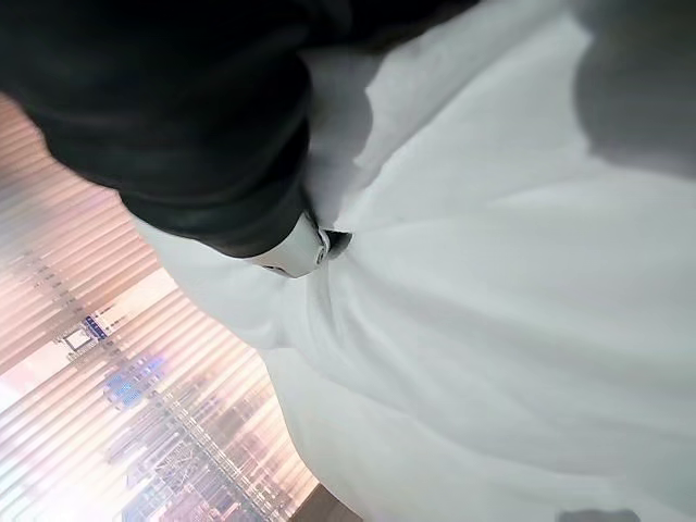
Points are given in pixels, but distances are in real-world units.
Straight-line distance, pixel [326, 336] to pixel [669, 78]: 11.5 centimetres.
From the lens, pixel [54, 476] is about 82.2 centimetres away.
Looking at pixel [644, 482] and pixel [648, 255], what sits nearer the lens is pixel [648, 255].
